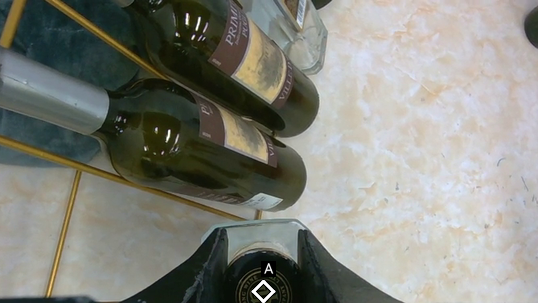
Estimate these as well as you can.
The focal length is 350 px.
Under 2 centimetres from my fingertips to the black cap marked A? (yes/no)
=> no
